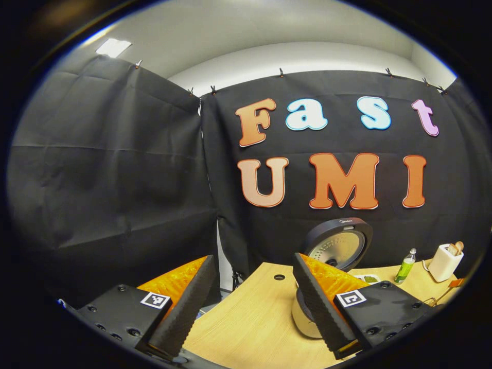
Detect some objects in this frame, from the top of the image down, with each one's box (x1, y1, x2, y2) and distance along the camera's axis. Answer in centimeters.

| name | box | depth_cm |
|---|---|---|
| light blue letter | [357, 97, 391, 130] | 61.0 |
| orange letter | [235, 98, 276, 147] | 95.0 |
| light blue letter | [286, 99, 328, 131] | 80.0 |
| orange letter | [309, 153, 379, 209] | 68.2 |
| orange letter | [237, 157, 289, 207] | 100.6 |

